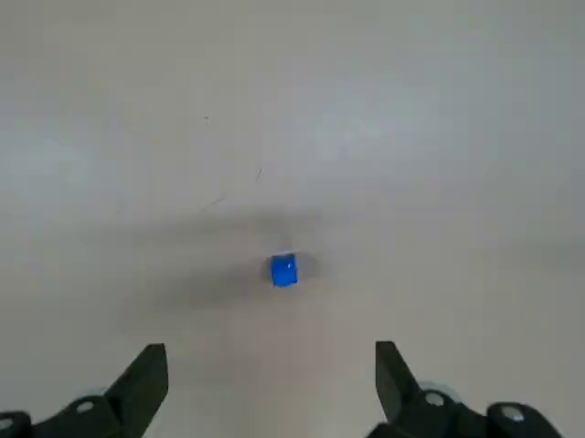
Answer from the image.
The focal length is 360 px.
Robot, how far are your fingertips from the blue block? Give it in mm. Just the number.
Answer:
283
